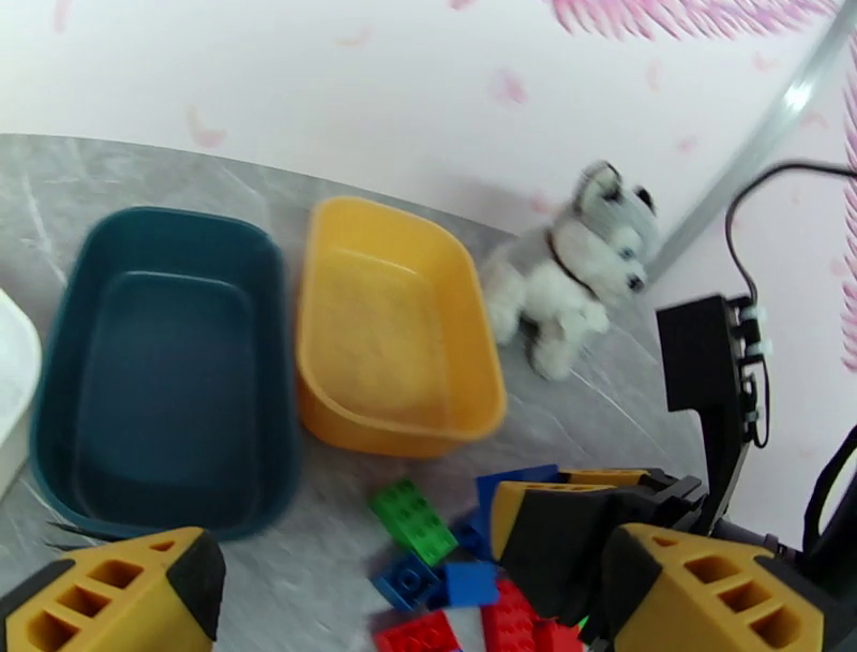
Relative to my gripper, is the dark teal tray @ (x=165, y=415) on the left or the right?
Compared with the jaws, the dark teal tray @ (x=165, y=415) is off to the left.
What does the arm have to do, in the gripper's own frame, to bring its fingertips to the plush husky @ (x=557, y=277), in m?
In the gripper's own frame, the offset from the fingertips to the plush husky @ (x=557, y=277) is 0.139 m right, 0.062 m down and 0.352 m forward.
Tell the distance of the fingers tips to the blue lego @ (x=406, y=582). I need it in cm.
Measured at the fingertips, my distance to the blue lego @ (x=406, y=582) is 21.5 cm.
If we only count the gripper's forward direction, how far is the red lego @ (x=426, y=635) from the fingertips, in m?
Measured along the approach axis, the fingertips are short of the red lego @ (x=426, y=635) by 0.069 m.
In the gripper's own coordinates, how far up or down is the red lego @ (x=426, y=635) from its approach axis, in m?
The up/down move of the end effector in its own frame that lines it up with the red lego @ (x=426, y=635) is 0.200 m down.
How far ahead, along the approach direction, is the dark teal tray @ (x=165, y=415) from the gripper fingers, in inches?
The gripper's remaining advance to be level with the dark teal tray @ (x=165, y=415) is 6.3 in.
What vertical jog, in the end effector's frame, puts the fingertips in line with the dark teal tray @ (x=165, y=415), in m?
The up/down move of the end effector in its own frame that lines it up with the dark teal tray @ (x=165, y=415) is 0.090 m down.
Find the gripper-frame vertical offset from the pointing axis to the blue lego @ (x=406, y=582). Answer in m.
The up/down move of the end effector in its own frame that lines it up with the blue lego @ (x=406, y=582) is 0.187 m down.
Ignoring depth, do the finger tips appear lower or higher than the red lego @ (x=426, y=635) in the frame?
In the frame, the finger tips appear higher than the red lego @ (x=426, y=635).
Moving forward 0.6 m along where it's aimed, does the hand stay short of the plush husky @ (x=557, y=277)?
Nope
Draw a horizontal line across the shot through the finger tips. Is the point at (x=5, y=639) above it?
Nope.
